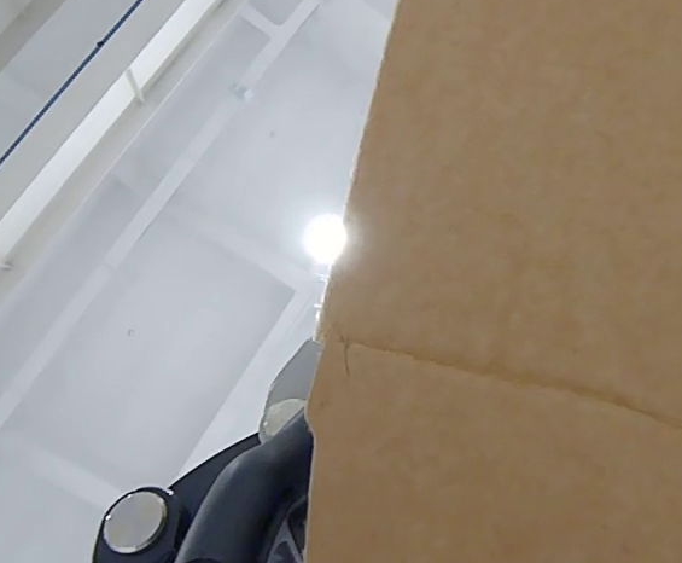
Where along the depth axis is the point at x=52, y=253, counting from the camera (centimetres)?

It's about 332.6cm away.

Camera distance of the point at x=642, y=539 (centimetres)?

Looks like 4.8cm.

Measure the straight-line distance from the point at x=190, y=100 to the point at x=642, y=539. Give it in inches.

roughly 140.2in

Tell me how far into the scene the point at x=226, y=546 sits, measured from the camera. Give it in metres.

Its depth is about 0.071m.

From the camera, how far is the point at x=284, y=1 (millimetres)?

It's roughly 3352mm from the lens.

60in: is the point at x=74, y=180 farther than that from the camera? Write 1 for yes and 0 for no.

1

